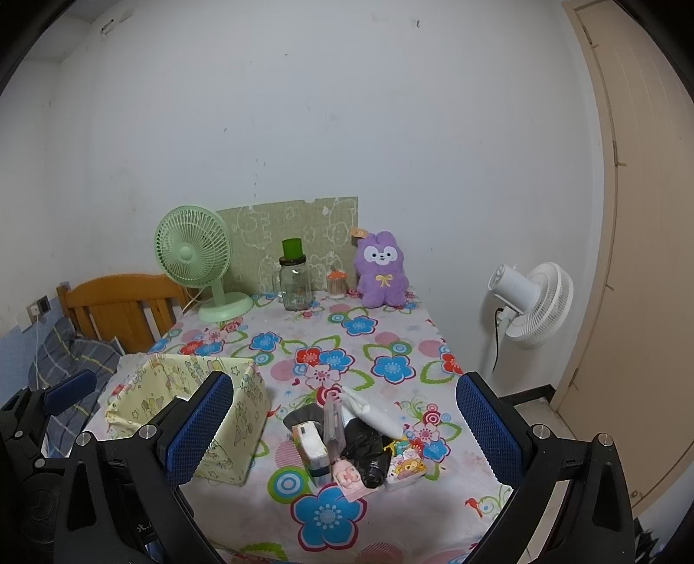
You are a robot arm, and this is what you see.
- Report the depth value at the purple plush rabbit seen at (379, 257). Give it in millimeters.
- 710 mm
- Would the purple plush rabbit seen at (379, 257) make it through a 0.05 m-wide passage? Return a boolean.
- false
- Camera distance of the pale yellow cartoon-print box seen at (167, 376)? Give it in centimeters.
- 37.2 cm
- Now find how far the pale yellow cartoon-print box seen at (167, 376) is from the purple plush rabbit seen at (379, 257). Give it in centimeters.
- 57.7 cm
